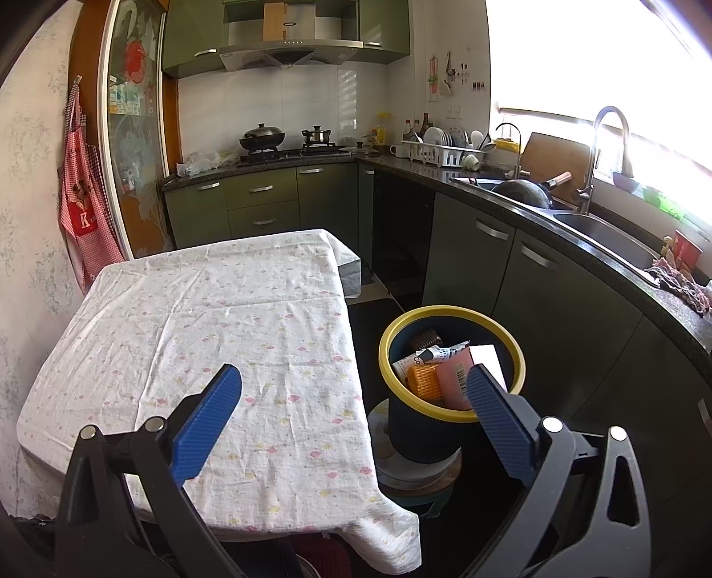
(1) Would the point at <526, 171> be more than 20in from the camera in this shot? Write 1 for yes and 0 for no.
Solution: 1
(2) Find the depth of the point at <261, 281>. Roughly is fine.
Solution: ~0.47m.
